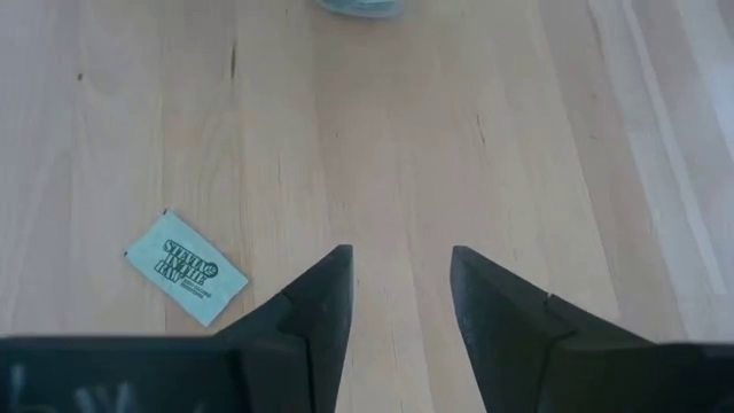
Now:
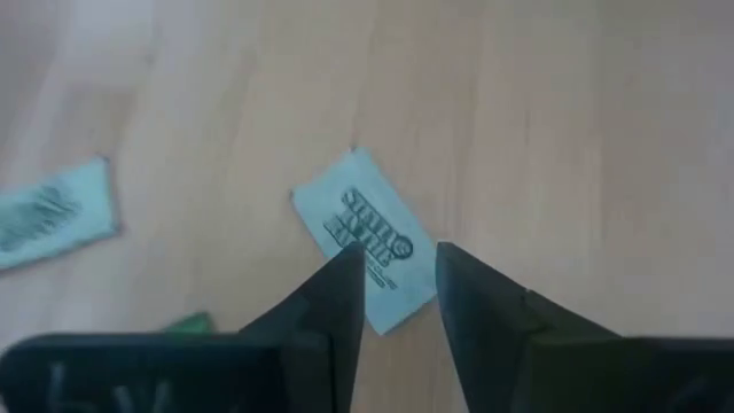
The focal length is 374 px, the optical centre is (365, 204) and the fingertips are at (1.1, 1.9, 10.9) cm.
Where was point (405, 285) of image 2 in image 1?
[215, 294]
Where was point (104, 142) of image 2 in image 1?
out of view
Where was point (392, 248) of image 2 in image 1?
[204, 272]
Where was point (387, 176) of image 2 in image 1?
[192, 226]
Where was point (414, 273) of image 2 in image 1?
[220, 286]
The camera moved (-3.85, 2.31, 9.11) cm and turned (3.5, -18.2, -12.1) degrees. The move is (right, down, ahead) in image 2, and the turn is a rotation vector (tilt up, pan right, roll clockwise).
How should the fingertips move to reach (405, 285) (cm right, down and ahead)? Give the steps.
Match in image 1: (215, 294)
Lens distortion: small
Without the rotation = (215, 294) rotated by (-3.5, 18.2, 12.1) degrees = (323, 291)
Parallax in x = 323 - 405 = -82 px
Pixels from centre = 323 - 365 = -42 px
Depth = (focal length · move right - pixels from centre · move ahead) / parallax = (374 · (-3.85) - (-42) · 9.11) / (-82) = (-1439.9 - (-382.62)) / (-82) = -1057.28 / (-82) = 12.9 cm
Right of the camera = (x - centre x) · depth / focal length = (405 - 365) · 12.9 / 374 = 1.4 cm
Down from the camera = (y - centre y) · depth / focal length = (285 - 204) · 12.9 / 374 = 2.8 cm
From the fingertips = (right, down, depth) - fingertips = (1.4, 2.8, 12.9) - (1.1, 1.9, 10.9) = (0.3, 0.9, 2.0) cm
Between the fingers? no
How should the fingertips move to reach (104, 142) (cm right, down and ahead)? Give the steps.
Match in image 1: out of view, so can't triangulate
Depth by eye ≈ 15.4 cm
Right of the camera ≈ -10.9 cm
Down from the camera ≈ -2.6 cm
From the fingertips = (right, down, depth) - fingertips = (-10.9, -2.6, 15.4) - (1.1, 1.9, 10.9) = (-12.0, -4.5, 4.5) cm
Between the fingers? no
